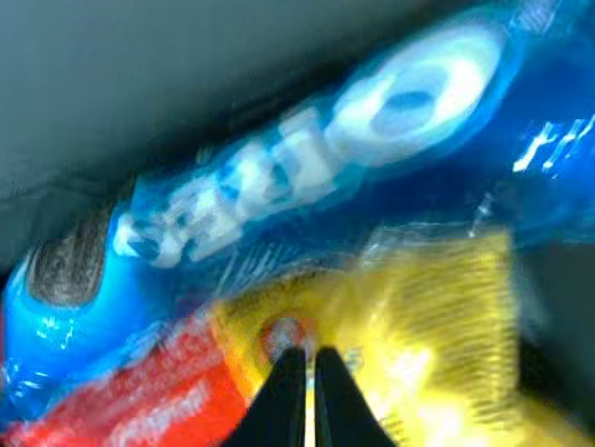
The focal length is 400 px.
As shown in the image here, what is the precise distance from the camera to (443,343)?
0.110 m

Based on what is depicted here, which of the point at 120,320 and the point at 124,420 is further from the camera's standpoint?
the point at 124,420

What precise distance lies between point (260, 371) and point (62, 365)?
0.053 meters

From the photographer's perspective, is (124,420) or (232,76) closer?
(232,76)

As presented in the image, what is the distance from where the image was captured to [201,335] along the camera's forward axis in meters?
0.124

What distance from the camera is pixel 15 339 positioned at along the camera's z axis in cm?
10.6

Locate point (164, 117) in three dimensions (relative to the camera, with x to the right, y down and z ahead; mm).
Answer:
(-29, -23, 88)

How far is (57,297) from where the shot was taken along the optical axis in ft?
0.330

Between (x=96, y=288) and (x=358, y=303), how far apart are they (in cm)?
6.9

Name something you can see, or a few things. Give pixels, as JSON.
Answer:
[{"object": "blue cookie packet", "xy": [279, 162]}]

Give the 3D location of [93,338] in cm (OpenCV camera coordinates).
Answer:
(-5.2, 2.9, 10.3)

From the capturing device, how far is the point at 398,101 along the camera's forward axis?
0.080 meters

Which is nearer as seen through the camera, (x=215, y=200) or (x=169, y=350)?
(x=215, y=200)

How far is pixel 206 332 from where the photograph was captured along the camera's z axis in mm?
123

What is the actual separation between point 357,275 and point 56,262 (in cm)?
7.8

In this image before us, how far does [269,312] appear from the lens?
4.66 inches

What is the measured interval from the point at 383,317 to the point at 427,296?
0.53 inches

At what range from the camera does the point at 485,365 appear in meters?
0.107
